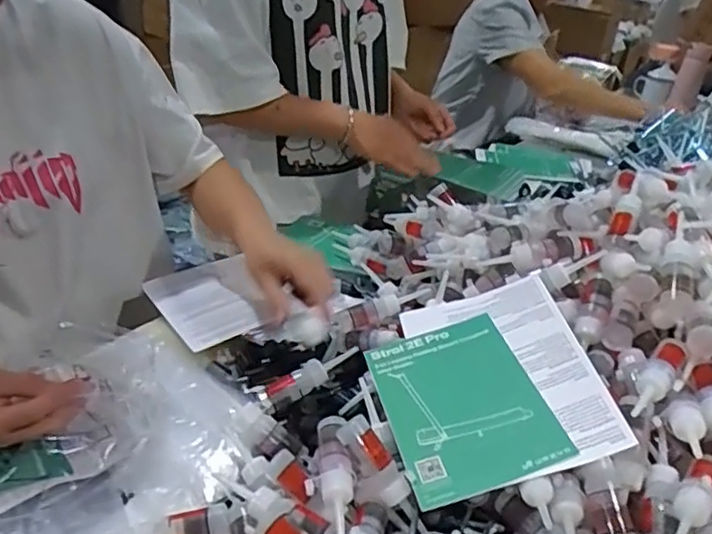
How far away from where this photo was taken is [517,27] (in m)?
1.48

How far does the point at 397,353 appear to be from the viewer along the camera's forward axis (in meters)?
0.60

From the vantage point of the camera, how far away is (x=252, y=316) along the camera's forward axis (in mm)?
751

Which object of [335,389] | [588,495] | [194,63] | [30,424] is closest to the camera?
[588,495]

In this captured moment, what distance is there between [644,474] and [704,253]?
0.22 meters

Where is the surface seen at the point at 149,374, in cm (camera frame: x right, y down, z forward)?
(-19.5, 10.2, 60.4)

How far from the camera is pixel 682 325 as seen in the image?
1.835 ft

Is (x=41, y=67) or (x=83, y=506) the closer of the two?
(x=83, y=506)

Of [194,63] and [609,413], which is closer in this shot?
[609,413]

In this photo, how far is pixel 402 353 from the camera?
601 millimetres

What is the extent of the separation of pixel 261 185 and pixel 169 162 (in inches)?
8.86

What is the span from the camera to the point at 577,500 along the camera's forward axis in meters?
0.48

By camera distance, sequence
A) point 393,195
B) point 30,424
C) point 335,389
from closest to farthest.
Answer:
1. point 30,424
2. point 335,389
3. point 393,195

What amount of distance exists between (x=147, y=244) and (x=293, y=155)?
266 millimetres

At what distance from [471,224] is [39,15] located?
54.9 centimetres

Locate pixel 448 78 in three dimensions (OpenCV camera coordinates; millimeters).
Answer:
(231, -473, 1606)

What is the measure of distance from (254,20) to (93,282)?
0.43m

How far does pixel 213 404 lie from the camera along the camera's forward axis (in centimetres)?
60.7

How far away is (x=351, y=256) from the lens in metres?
0.85

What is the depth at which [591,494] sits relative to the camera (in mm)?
484

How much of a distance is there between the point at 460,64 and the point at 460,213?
905mm

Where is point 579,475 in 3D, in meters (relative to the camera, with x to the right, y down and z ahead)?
(0.172, 0.160, 0.493)
